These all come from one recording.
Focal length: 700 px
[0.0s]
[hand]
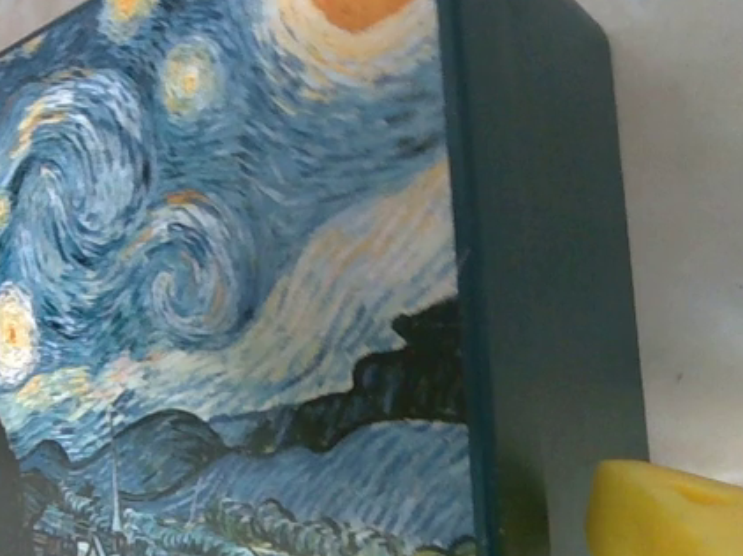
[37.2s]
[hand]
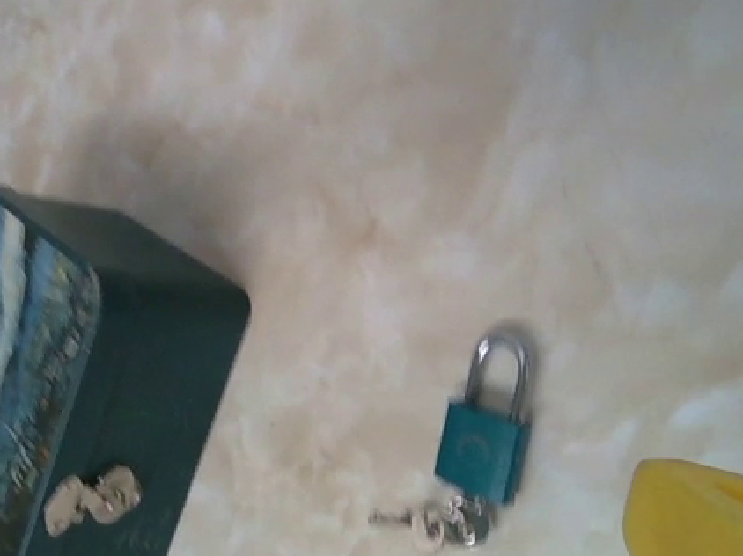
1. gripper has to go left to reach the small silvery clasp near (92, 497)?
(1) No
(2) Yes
2
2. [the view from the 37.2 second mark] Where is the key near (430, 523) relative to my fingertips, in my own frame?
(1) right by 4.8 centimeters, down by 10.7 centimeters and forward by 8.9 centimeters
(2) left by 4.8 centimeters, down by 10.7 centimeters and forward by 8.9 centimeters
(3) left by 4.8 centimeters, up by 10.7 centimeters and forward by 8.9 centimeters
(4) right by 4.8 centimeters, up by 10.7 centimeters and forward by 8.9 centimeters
1
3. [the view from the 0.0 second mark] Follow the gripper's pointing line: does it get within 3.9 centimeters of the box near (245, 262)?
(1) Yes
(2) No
1
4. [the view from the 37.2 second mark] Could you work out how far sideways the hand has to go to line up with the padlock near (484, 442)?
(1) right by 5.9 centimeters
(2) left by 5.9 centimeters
1
